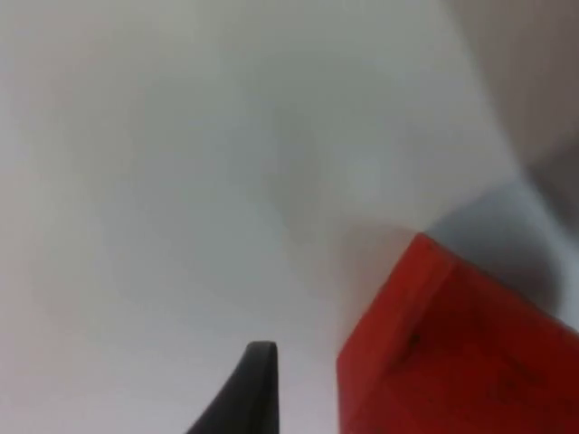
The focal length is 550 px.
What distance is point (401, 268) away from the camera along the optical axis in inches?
6.51

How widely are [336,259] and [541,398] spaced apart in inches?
2.76

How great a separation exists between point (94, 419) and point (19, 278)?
52mm

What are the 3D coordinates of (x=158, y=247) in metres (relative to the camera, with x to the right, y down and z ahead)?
(-0.042, 0.006, 0.176)

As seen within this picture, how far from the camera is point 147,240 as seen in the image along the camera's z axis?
17.6 centimetres

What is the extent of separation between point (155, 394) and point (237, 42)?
0.114m

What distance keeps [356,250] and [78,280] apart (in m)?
0.089

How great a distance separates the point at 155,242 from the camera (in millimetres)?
176

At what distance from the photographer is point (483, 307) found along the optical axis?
0.123 meters

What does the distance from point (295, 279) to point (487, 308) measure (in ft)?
0.218

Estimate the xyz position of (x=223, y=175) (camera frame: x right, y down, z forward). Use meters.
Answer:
(-0.021, -0.016, 0.172)

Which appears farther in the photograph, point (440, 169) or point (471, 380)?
point (440, 169)

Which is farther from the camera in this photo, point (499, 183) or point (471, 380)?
point (499, 183)

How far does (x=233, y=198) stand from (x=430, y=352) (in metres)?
0.078

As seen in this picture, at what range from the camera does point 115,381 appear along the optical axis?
18.2 centimetres

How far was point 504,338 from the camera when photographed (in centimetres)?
12.3

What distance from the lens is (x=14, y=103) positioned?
173 mm

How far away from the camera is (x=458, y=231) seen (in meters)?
0.169

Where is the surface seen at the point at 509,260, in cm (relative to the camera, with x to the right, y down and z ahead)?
(6.6, 1.0, 17.0)

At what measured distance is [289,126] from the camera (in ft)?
0.554
